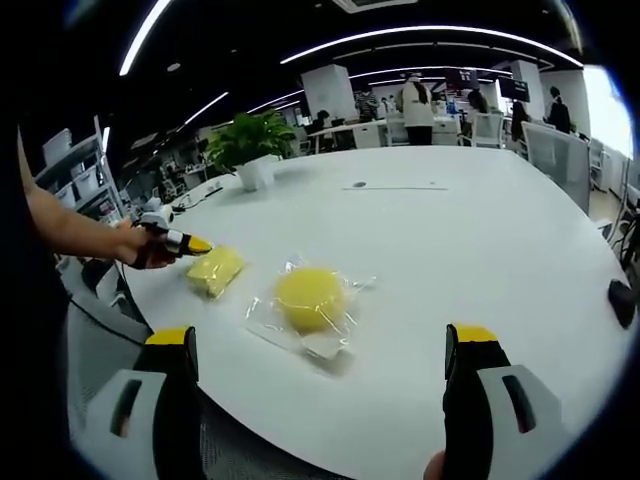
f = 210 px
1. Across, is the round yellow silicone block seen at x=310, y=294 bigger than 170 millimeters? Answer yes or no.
No.
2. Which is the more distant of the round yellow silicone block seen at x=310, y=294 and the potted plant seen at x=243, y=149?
I think the potted plant.
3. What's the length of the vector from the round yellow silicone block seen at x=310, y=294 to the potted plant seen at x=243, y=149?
Estimated: 26.3 inches.
